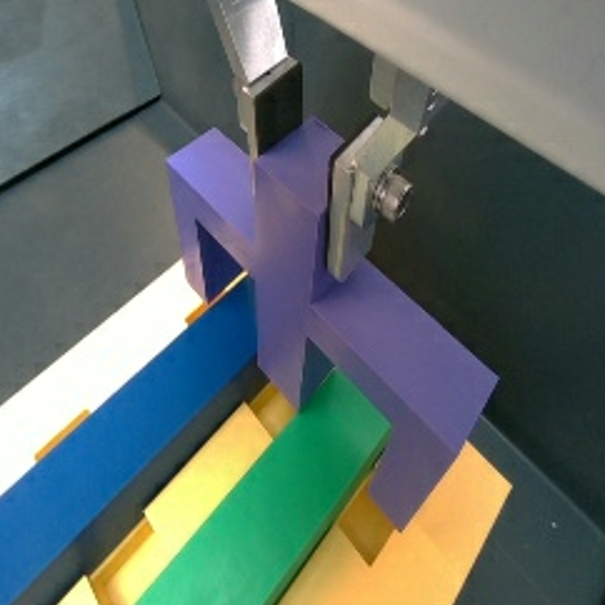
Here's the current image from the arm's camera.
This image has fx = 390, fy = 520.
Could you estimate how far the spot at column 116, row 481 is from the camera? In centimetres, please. approx. 18.0 centimetres
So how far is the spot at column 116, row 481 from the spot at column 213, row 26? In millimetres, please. approx. 313 millimetres
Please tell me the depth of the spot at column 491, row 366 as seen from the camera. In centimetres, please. approx. 28.1 centimetres
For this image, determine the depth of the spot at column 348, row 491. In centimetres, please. approx. 19.1 centimetres
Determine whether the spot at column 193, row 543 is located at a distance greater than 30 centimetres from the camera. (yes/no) no
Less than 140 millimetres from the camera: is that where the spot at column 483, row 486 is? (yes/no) no
